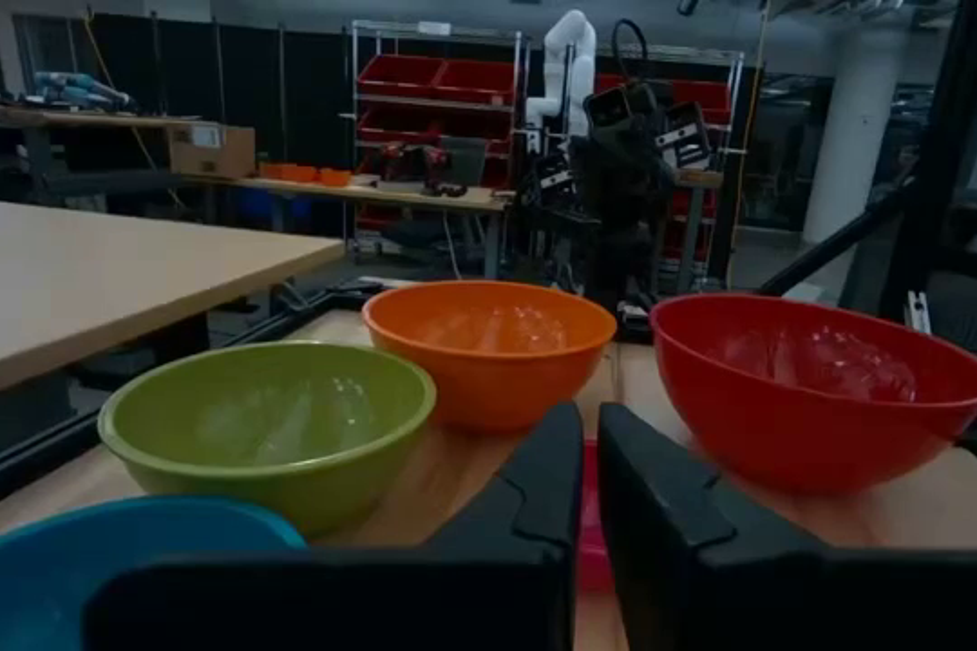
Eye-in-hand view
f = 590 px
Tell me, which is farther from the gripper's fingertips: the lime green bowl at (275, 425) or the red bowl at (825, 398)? the lime green bowl
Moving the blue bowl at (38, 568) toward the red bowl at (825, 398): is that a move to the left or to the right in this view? right
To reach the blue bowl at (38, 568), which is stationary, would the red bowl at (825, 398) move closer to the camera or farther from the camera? closer
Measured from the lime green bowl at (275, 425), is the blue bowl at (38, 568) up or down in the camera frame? down
